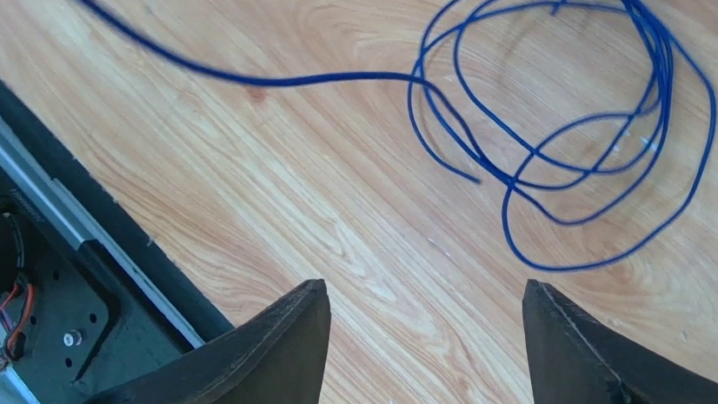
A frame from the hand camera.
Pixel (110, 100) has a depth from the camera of 0.362 m.
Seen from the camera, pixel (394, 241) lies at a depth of 0.275 m.
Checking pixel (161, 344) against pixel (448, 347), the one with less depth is pixel (448, 347).
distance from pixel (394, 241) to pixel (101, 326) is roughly 0.205 m
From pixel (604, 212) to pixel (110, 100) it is 0.294 m.
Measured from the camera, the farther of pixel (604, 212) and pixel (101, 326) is pixel (101, 326).
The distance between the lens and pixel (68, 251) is 0.379 m.
